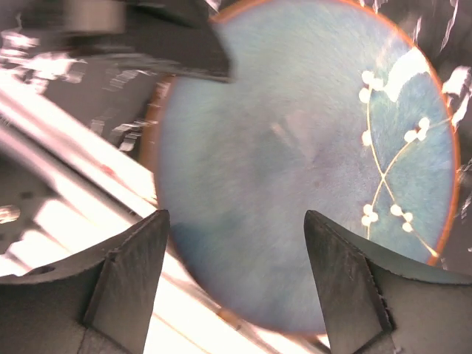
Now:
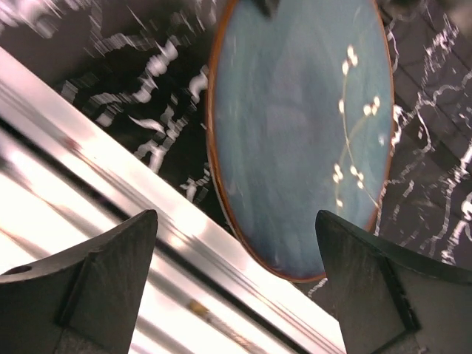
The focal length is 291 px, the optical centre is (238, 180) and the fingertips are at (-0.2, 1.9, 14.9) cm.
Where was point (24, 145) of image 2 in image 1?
[72, 173]
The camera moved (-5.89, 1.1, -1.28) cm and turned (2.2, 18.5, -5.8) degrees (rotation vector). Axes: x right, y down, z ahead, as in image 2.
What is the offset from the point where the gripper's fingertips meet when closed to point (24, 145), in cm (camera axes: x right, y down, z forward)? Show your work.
Match in image 1: (72, 173)
Lens distortion: small
With the camera's turn undone = (72, 173) rotated by (-2.2, -18.5, 5.8) degrees = (-85, 156)
Parallax in x = -85 - 24 = -109 px
Pixels from centre = -85 - 238 = -323 px
Depth = (focal length * move right - pixels from centre * move ahead) / parallax = (291 * (-5.89) - (-323) * (-1.28)) / (-109) = (-1713.99 - 413.44) / (-109) = -2127.43 / (-109) = 19.5 cm
Right of the camera ≈ -14.7 cm
Down from the camera ≈ -2.4 cm
From the fingertips = (right, down, depth) - fingertips = (-14.7, -2.4, 19.5) - (-0.2, 1.9, 14.9) = (-14.5, -4.3, 4.6) cm
Between the fingers? no
